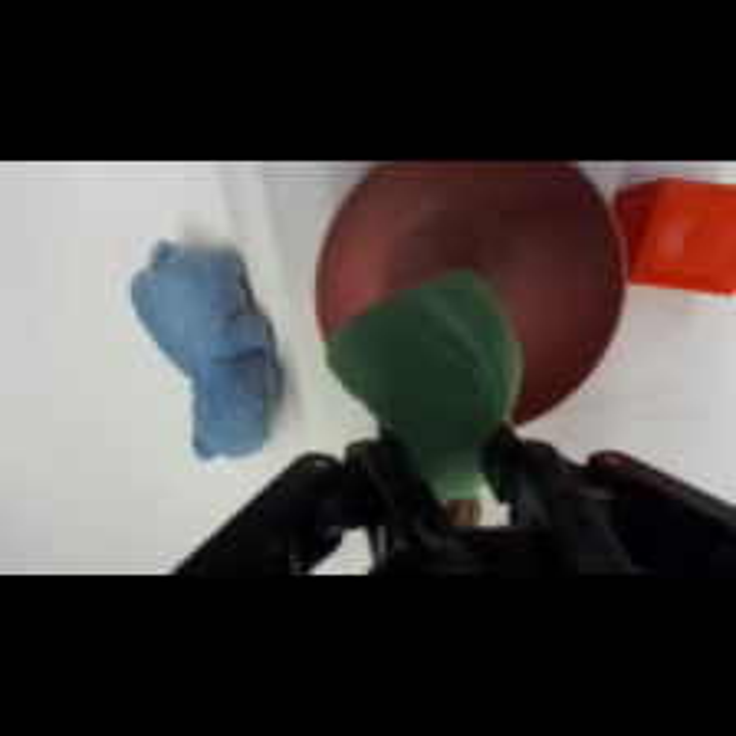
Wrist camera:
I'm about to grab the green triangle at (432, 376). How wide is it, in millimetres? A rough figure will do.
approximately 60 mm
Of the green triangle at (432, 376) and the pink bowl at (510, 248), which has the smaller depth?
the green triangle
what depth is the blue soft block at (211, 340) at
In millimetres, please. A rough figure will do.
approximately 273 mm
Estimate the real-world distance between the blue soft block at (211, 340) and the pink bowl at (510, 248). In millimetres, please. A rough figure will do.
approximately 214 mm
